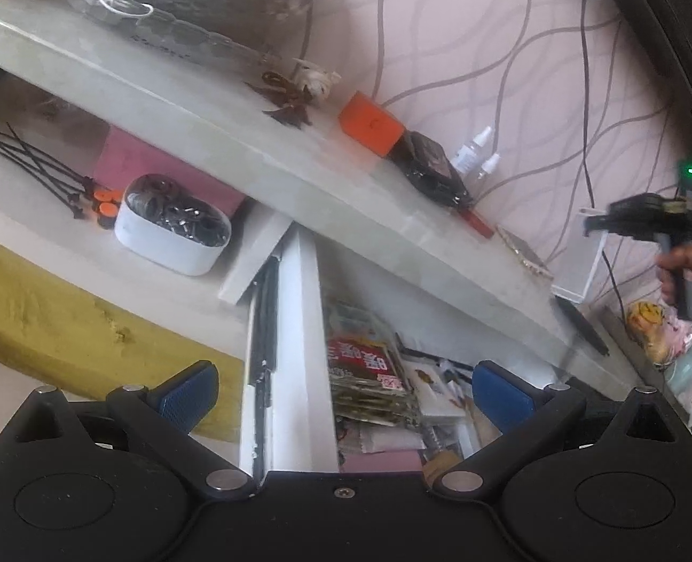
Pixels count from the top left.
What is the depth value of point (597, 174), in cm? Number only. 72.1
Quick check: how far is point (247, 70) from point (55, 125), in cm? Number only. 23.9
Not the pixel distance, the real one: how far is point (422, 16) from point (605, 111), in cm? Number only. 43.2
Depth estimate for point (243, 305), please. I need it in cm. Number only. 36.3
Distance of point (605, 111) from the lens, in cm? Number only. 64.1
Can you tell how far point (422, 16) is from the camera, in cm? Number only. 52.5
